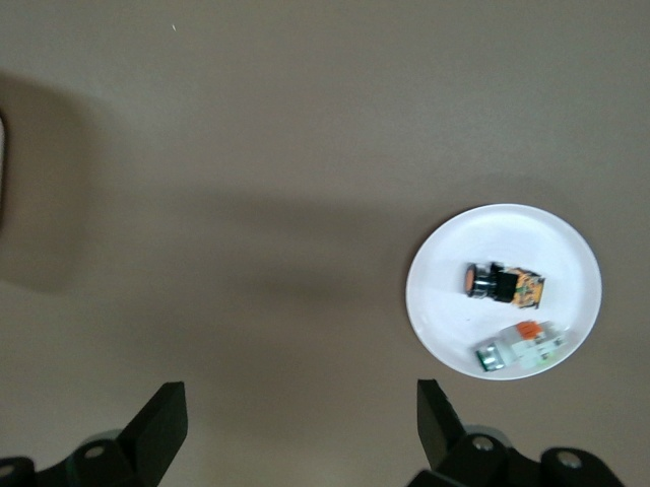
the white plate at (518,235) range from camera: 39.2 cm
